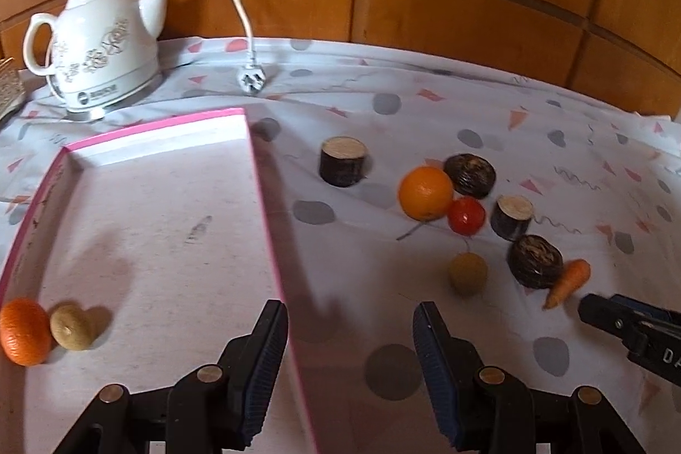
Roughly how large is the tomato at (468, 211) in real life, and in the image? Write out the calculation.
True size ≈ 2.9 cm
Edges: (457, 234), (475, 199)
Size in the image = √((475 − 457)² + (234 − 199)²) = 39 px
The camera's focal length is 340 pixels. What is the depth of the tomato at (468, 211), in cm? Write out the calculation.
Distance from the camera = focal length × true size / size in the image = 340 × 2.9 / 39 = 25.3 cm
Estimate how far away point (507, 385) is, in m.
0.07
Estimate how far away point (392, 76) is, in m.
0.42
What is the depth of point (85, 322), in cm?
13.7
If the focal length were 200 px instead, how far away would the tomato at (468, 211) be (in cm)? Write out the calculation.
Distance from the camera = focal length × true size / size in the image = 200 × 2.9 / 39 = 14.9 cm
